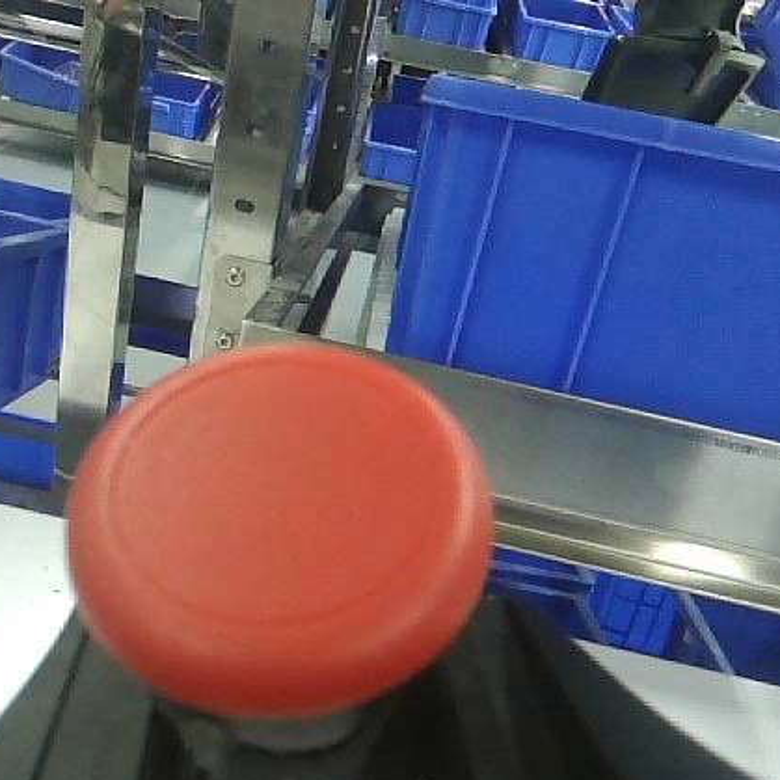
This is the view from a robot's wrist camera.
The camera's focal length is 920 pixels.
What's the red button's width?
(a) 0.187 m
(b) 0.063 m
(c) 0.036 m
(d) 0.108 m
=> c
In terms of depth, which comes first from the camera: the red button or the brushed steel rail?
(a) the red button
(b) the brushed steel rail
=> a
